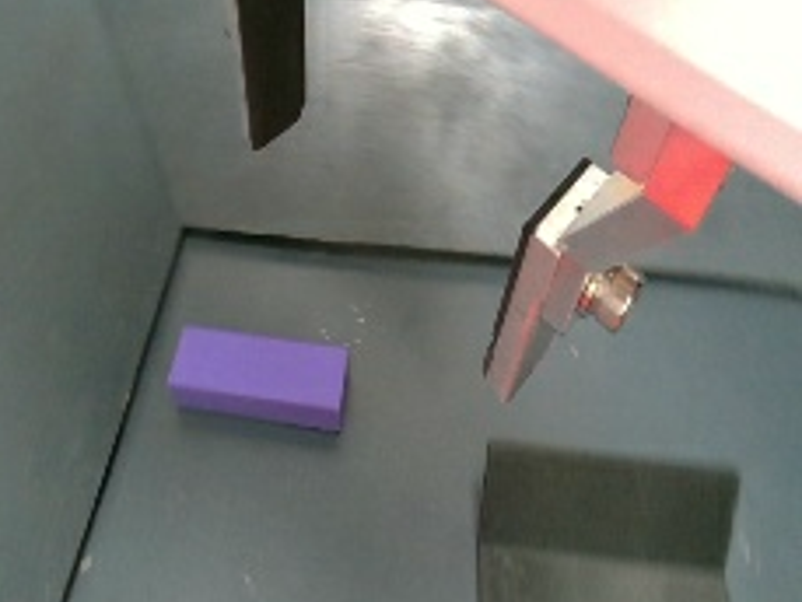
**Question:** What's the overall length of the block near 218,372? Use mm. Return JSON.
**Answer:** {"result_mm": 99}

